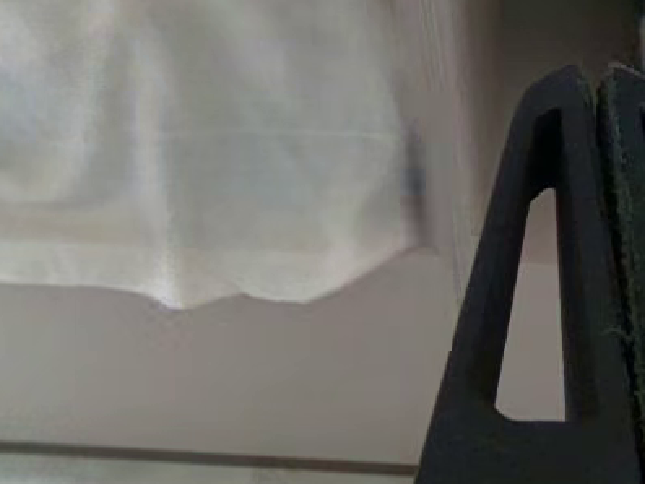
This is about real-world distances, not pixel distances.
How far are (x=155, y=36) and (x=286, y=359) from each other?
334mm

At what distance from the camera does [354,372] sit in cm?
100.2

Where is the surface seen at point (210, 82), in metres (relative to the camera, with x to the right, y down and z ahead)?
(-0.082, -0.124, 0.827)

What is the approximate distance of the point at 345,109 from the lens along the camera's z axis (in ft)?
2.71

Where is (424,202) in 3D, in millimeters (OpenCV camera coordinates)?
(84, -33, 855)

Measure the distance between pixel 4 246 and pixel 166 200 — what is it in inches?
6.00

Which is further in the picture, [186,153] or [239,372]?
[239,372]

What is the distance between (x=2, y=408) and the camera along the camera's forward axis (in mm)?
1184

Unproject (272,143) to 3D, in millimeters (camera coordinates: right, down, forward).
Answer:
(-37, -79, 849)

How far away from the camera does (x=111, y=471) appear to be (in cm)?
123.2

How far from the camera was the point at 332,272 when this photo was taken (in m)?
0.86

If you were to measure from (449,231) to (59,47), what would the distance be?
328mm

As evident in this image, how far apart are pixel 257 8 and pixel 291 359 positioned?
346 millimetres

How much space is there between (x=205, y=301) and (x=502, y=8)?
36.9 cm

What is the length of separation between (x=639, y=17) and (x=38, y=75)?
53.1 centimetres

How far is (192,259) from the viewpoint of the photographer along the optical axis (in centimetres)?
87.8

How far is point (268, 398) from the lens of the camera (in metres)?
1.07

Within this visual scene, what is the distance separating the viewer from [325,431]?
110.5 cm

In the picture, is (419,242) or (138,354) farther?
(138,354)

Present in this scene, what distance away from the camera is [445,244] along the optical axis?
821mm
